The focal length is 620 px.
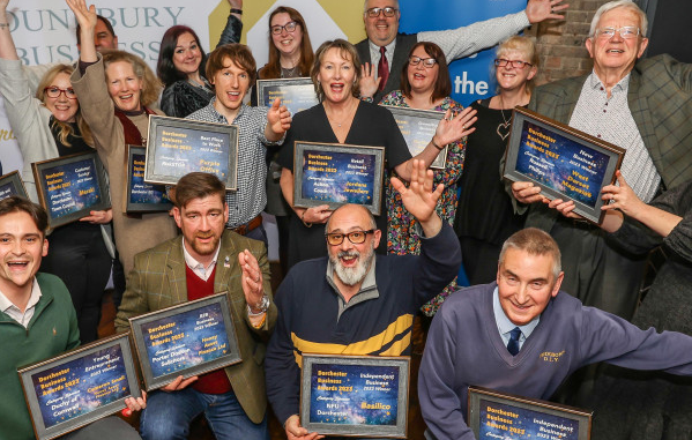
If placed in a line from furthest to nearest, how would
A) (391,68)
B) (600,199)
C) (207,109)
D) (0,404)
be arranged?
(391,68), (207,109), (600,199), (0,404)

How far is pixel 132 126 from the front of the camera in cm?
369

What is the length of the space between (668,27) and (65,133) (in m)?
5.35

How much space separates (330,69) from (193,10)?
6.83ft

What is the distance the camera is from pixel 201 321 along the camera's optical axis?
116 inches

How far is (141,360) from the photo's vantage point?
2.84 meters

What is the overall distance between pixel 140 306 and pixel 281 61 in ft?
7.79

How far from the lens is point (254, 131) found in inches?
152

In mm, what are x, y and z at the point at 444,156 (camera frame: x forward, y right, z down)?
(3936, 595, -388)

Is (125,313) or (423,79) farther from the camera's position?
(423,79)

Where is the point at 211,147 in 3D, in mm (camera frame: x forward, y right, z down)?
(3551, -779, -419)

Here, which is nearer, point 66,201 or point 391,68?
point 66,201

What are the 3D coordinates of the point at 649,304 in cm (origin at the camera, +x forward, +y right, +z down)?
(307, 143, 41)

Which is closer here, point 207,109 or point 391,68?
point 207,109

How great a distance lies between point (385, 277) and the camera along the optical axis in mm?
3078

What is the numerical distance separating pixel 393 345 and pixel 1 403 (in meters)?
1.84

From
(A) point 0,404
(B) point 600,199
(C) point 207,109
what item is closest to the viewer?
(A) point 0,404

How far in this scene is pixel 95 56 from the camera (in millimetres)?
3670

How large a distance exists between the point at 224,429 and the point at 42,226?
142 cm

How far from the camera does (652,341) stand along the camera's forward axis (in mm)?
2679

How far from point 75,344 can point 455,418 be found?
1856 mm

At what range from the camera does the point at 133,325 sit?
9.22 ft

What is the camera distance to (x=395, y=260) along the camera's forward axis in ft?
10.3
